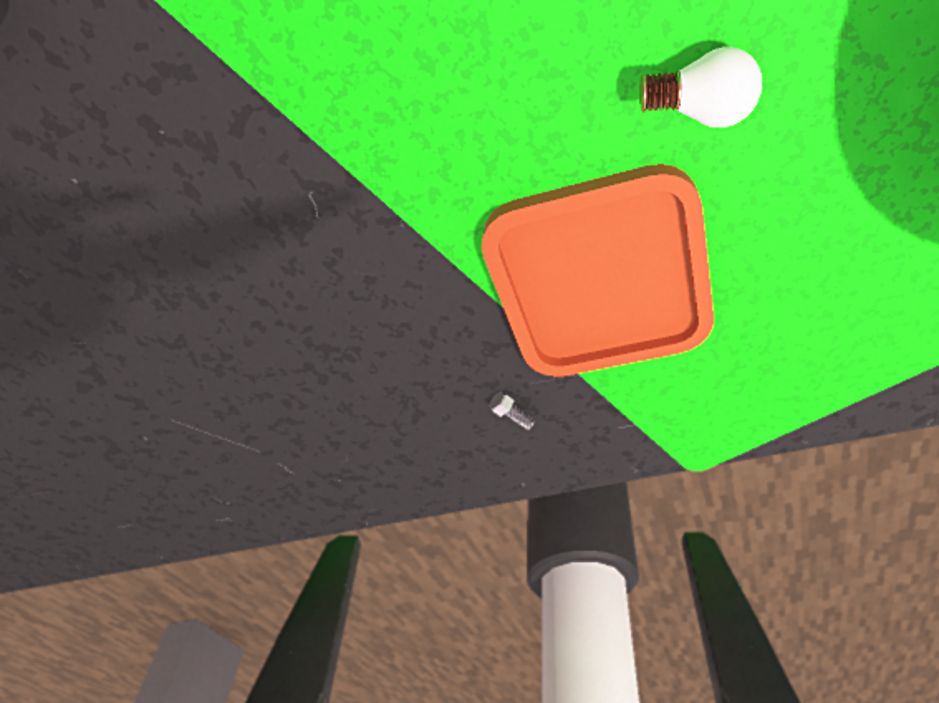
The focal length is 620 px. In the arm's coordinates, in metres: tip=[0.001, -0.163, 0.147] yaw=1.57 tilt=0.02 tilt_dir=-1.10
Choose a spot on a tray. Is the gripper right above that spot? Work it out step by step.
Tray: pixel (603, 270)
Going straight down, the gripper lands at: (529, 124)
Error right in the image ≈ 0.038 m
Error up in the image ≈ -0.072 m
Image right, in the arm's axes = (cos(yaw), sin(yaw)) = (cos(1.57), sin(1.57)) = (0.001, 1.000)
Image up, in the arm's axes = (-sin(yaw), cos(yaw)) = (-1.000, 0.001)
Move = error right × image right + error up × image up = 0.038 × (0.001, 1.000) + (-0.072) × (-1.000, 0.001) = (0.072, 0.038) m
Goal = tip + move = (0.001, -0.163) + (0.072, 0.038) = (0.073, -0.125) m
Length of the move = √(0.072² + 0.038²) = 0.081 m
Lined up (within 0.02 m)? 0.081 ≥ 0.02, so no
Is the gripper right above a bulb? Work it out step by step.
Bulb: pixel (707, 88)
Going straight down, the gripper lands at: (529, 124)
Error right in the image ≈ 0.066 m
Error up in the image ≈ 0.024 m
Image right, in the arm's axes = (cos(yaw), sin(yaw)) = (cos(1.57), sin(1.57)) = (0.001, 1.000)
Image up, in the arm's axes = (-sin(yaw), cos(yaw)) = (-1.000, 0.001)
Move = error right × image right + error up × image up = 0.066 × (0.001, 1.000) + 0.024 × (-1.000, 0.001) = (-0.024, 0.066) m
Goal = tip + move = (0.001, -0.163) + (-0.024, 0.066) = (-0.023, -0.097) m
Length of the move = √((-0.024)² + 0.066²) = 0.070 m
Lined up (within 0.02 m)? 0.070 ≥ 0.02, so no
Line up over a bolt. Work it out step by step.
Bolt: pixel (510, 409)
Going straight down, the gripper lands at: (529, 124)
Error right in the image ≈ -0.009 m
Error up in the image ≈ -0.168 m
Image right, in the arm's axes = (cos(yaw), sin(yaw)) = (cos(1.57), sin(1.57)) = (0.001, 1.000)
Image up, in the arm's axes = (-sin(yaw), cos(yaw)) = (-1.000, 0.001)
Move = error right × image right + error up × image up = -0.009 × (0.001, 1.000) + (-0.168) × (-1.000, 0.001) = (0.168, -0.009) m
Goal = tip + move = (0.001, -0.163) + (0.168, -0.009) = (0.169, -0.172) m
Length of the move = √(0.168² + (-0.009)²) = 0.168 m
Already lined up (within 0.02 m)? 0.168 ≥ 0.02, so no
